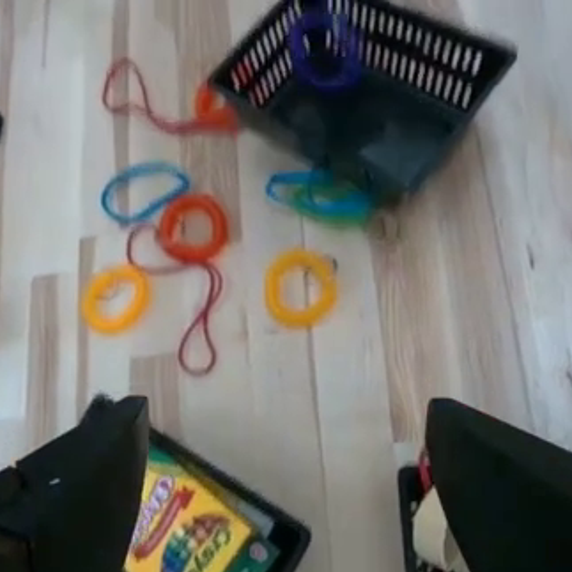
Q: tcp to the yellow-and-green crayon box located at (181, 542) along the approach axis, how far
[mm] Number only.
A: 174
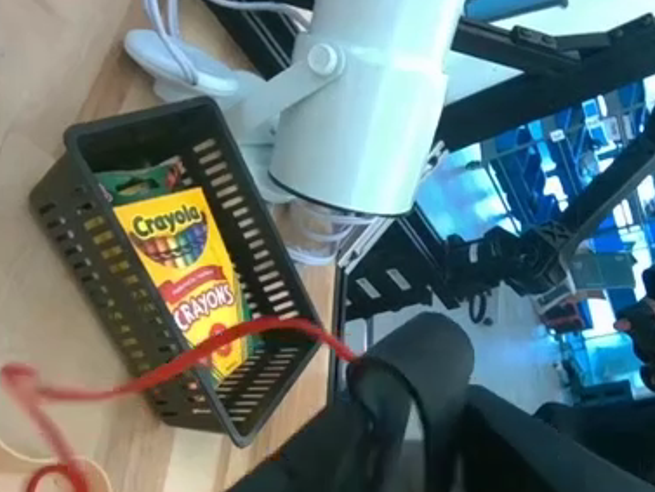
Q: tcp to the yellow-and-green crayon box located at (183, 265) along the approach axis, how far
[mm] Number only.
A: 177
